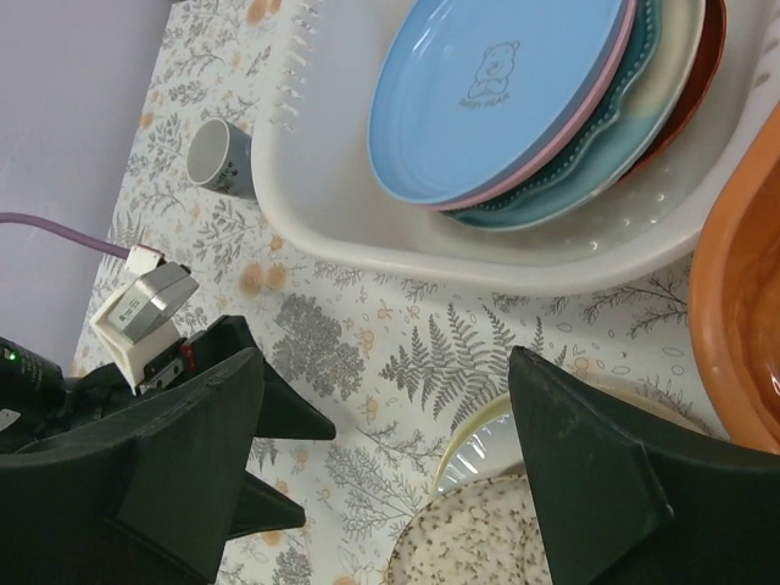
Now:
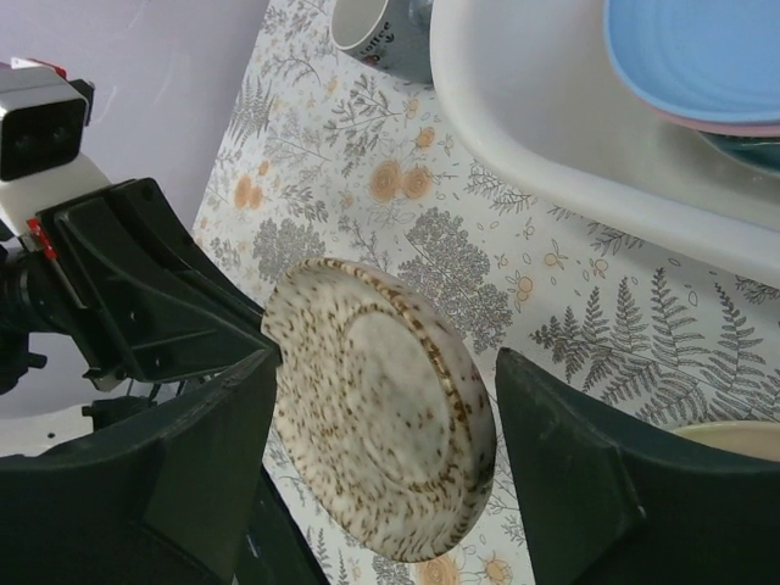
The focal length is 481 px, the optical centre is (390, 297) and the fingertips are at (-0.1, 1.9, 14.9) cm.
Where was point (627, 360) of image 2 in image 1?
[444, 372]
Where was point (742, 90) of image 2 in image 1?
[445, 186]
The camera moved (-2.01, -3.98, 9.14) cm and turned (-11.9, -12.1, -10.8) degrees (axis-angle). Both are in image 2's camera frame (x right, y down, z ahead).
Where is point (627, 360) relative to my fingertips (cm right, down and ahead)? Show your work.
In image 1: (444, 372)
Lens distortion: small
Without the rotation = (444, 372) rotated by (11.9, 12.1, 10.8) degrees = (543, 292)
Parallax in x = 543 - 627 = -84 px
Pixels from centre = 543 - 390 = 153 px
Depth = (focal length × move right - pixels from centre × move ahead) / parallax = (481 × (-2.01) - 153 × 9.14) / (-84) = (-966.81 - 1398.42) / (-84) = -2365.23 / (-84) = 28.2 cm
Right of the camera = (x - centre x) × depth / focal length = (627 - 390) × 28.2 / 481 = 13.9 cm
Down from the camera = (y - centre y) × depth / focal length = (360 - 297) × 28.2 / 481 = 3.7 cm
From the fingertips = (right, down, depth) - fingertips = (13.9, 3.7, 28.2) - (-0.1, 1.9, 14.9) = (14.0, 1.8, 13.3) cm
Is that point where the fingertips would close? no
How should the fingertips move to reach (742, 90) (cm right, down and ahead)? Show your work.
In image 1: (445, 186)
Lens distortion: small
Without the rotation = (445, 186) rotated by (11.9, 12.1, 10.8) degrees = (593, 89)
Parallax in x = 593 - 742 = -149 px
Pixels from centre = 593 - 390 = 203 px
Depth = (focal length × move right - pixels from centre × move ahead) / parallax = (481 × (-2.01) - 203 × 9.14) / (-149) = (-966.81 - 1855.42) / (-149) = -2822.23 / (-149) = 18.9 cm
Right of the camera ≈ 14.0 cm
Down from the camera ≈ -8.3 cm
From the fingertips = (right, down, depth) - fingertips = (14.0, -8.3, 18.9) - (-0.1, 1.9, 14.9) = (14.1, -10.2, 4.0) cm
Is that point where the fingertips would close? no
